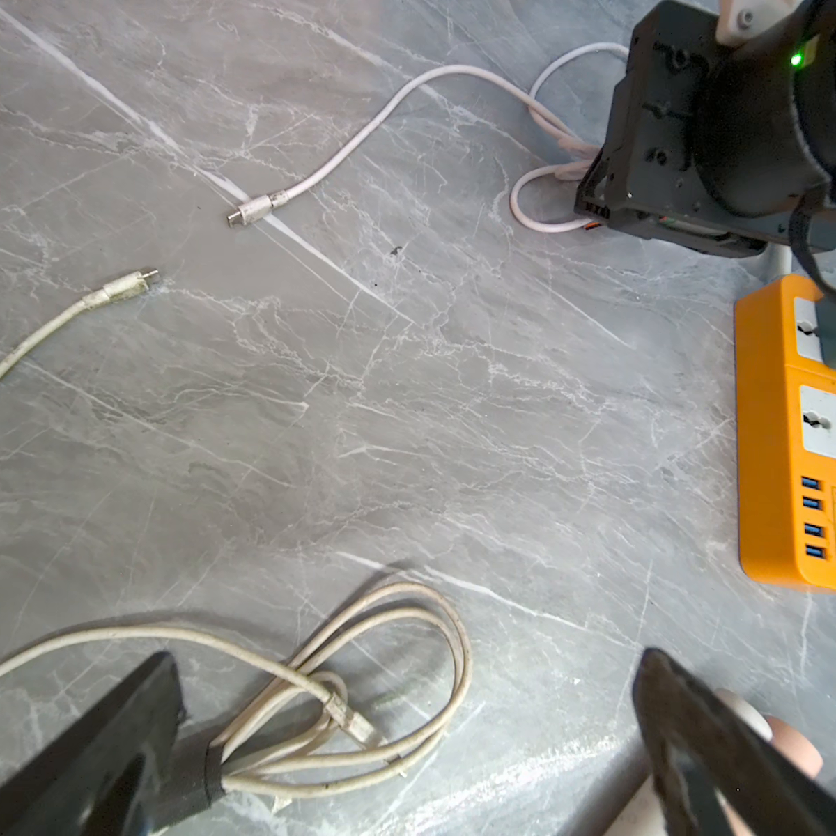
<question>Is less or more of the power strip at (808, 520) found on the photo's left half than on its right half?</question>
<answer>less</answer>
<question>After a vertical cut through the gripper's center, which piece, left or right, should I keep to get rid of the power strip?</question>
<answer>left</answer>
